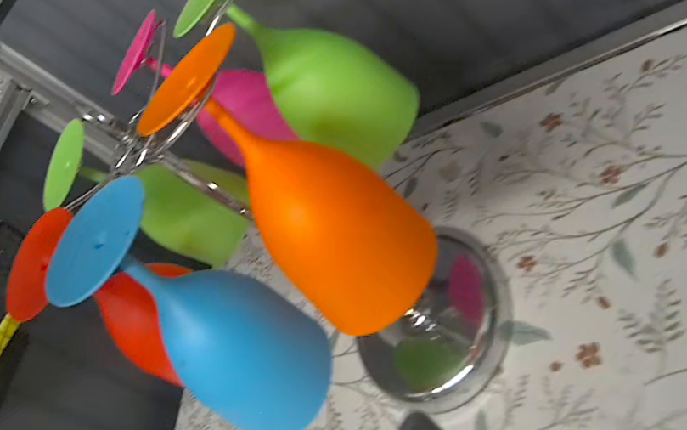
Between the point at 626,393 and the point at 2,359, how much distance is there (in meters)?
0.50

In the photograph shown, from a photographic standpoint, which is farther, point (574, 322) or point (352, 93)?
point (574, 322)

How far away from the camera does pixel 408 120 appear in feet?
1.34

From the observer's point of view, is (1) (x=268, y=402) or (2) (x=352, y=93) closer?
(1) (x=268, y=402)

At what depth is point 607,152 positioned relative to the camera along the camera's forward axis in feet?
1.73

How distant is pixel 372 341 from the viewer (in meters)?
0.58

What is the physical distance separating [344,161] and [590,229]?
0.26m

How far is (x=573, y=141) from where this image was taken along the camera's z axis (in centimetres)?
55.2

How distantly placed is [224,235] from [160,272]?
0.518ft

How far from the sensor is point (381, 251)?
1.082ft

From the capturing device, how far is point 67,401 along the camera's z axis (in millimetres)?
699

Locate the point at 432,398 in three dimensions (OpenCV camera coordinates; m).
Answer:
(0.062, 0.135, 0.528)

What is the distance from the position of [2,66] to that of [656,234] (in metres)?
0.72

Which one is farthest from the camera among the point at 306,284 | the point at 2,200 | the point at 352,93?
the point at 2,200

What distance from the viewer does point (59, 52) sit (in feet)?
2.22

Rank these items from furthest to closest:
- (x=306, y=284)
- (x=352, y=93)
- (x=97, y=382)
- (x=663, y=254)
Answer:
(x=97, y=382)
(x=663, y=254)
(x=352, y=93)
(x=306, y=284)

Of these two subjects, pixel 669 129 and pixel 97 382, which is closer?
pixel 669 129

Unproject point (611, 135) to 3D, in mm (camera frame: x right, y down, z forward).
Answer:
(206, -66, 532)

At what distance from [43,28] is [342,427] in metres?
0.55

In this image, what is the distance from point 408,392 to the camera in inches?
21.03

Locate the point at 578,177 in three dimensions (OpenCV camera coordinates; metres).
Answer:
(0.182, -0.035, 0.537)

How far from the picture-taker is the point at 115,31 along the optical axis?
0.64 metres

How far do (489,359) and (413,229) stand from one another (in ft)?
0.69
